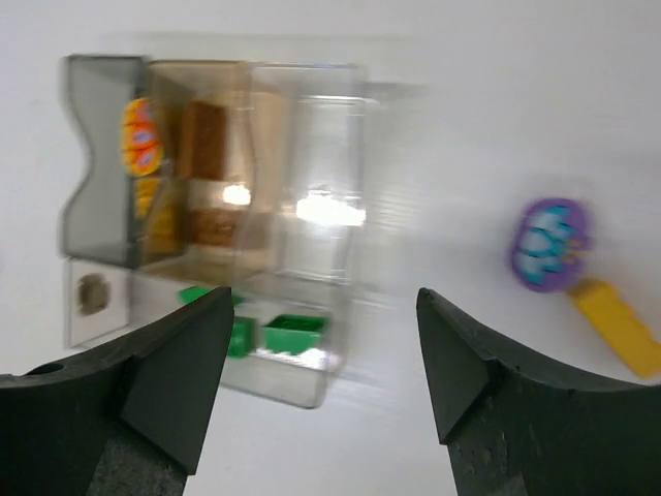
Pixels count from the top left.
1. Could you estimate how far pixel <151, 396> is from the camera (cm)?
About 8.6 cm
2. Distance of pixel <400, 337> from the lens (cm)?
About 32.6 cm
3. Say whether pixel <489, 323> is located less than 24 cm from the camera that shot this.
No
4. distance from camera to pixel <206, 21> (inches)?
About 13.6 in
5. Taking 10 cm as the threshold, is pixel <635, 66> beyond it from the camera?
Yes
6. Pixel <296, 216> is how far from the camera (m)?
About 0.339 m
